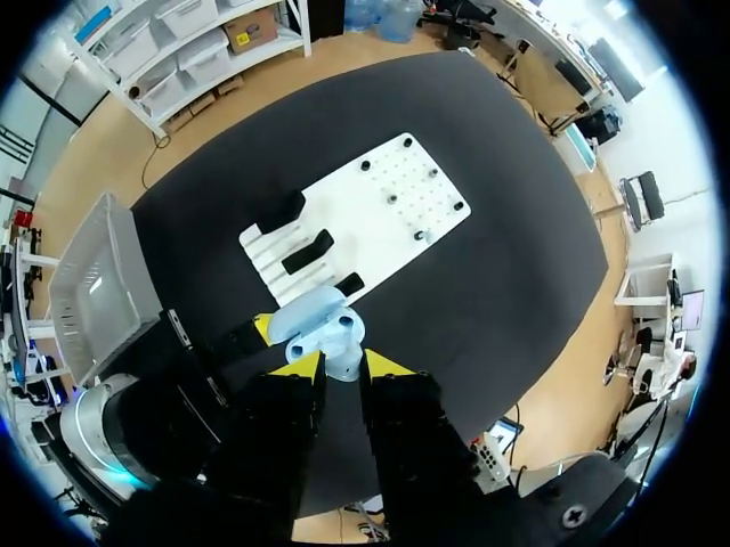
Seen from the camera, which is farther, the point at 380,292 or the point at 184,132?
the point at 184,132

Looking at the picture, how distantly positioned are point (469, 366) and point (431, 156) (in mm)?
323

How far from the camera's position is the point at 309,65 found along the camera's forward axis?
116.8cm

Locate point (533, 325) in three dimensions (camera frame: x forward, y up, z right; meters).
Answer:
(0.316, -0.101, 0.310)

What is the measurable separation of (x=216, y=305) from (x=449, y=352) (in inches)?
13.13

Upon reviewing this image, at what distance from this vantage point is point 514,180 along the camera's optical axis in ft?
1.107

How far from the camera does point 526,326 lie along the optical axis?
1.034 feet

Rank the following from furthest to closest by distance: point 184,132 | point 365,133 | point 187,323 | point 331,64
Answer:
point 331,64
point 184,132
point 365,133
point 187,323

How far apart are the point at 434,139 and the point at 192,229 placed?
1.314 ft

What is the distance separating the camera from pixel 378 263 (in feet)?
1.004

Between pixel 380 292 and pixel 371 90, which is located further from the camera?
pixel 371 90

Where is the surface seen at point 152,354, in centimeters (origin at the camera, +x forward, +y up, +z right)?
(27.6, -14.6, -32.7)

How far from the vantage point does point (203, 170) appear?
1.022 feet

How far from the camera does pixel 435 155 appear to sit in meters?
0.331

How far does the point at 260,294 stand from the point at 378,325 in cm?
15.8

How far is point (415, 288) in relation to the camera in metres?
0.311

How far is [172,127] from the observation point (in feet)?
3.466

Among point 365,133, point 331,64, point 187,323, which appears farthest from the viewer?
point 331,64

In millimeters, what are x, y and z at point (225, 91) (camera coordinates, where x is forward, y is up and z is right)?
(1083, 1119, -805)

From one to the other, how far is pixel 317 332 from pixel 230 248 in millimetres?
235

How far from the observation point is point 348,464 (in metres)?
0.281

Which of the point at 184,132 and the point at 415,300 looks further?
the point at 184,132
